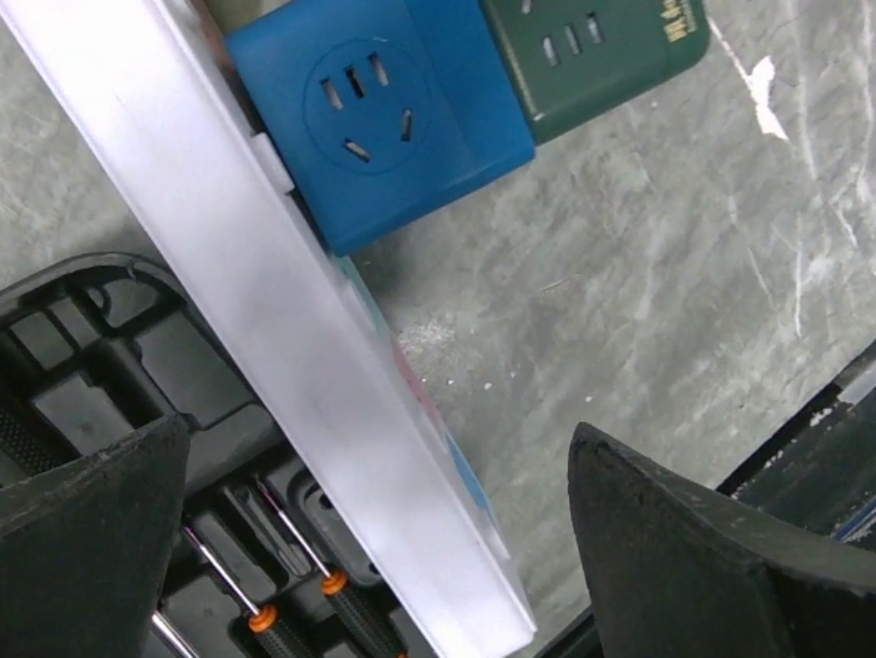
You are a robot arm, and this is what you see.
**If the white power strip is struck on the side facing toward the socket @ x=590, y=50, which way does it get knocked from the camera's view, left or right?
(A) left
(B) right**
A

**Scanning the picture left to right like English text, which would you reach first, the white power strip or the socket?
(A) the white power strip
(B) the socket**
A

